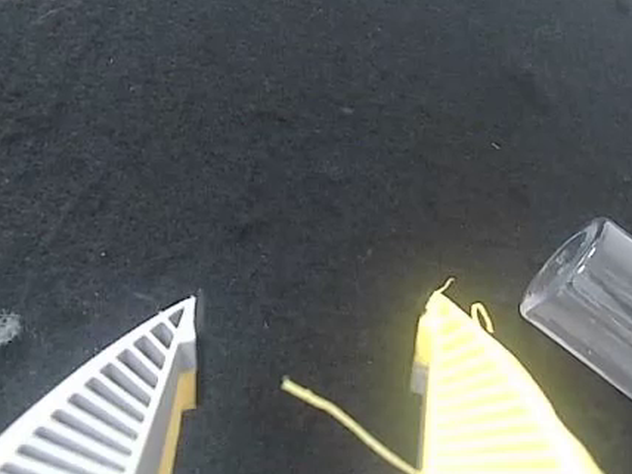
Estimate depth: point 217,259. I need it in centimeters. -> The depth of point 217,259 is 22.1 centimeters.
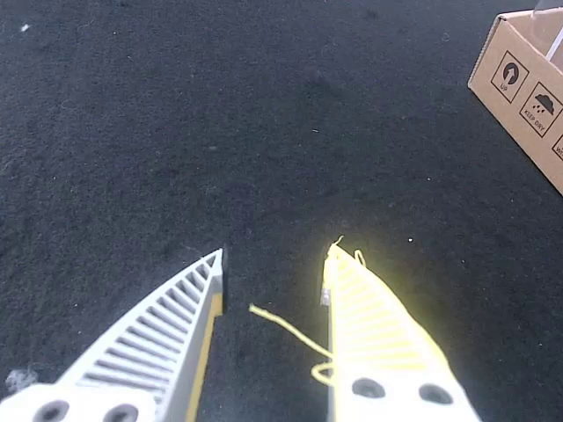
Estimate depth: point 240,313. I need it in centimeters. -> The depth of point 240,313 is 18.9 centimeters.
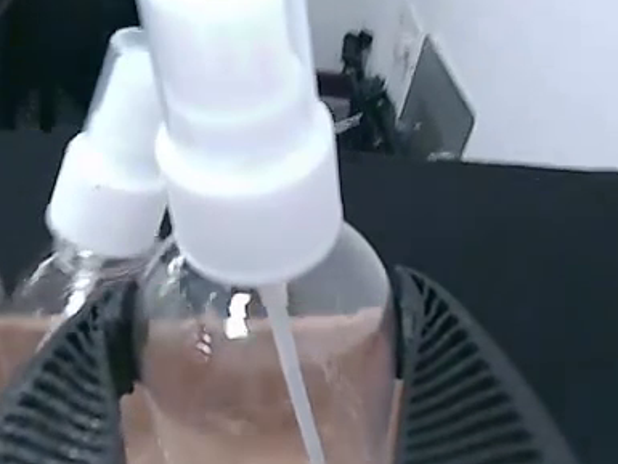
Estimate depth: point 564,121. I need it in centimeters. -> The depth of point 564,121 is 80.6 centimeters.
